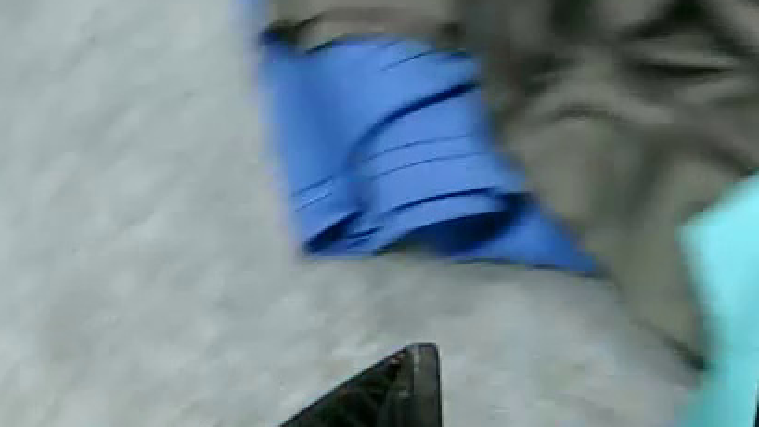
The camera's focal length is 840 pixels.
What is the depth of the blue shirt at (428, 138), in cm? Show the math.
Physical size: about 6.5 cm
Edges: (420, 246), (435, 50)
Apparent size = sqrt((435 - 420)^2 + (246 - 50)^2) = 197 px
Distance from the camera = focal length * physical size / apparent size = 840 * 6.5 / 197 = 27.7 cm
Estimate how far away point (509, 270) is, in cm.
28.4
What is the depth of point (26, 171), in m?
0.275
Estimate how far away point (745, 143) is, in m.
0.293
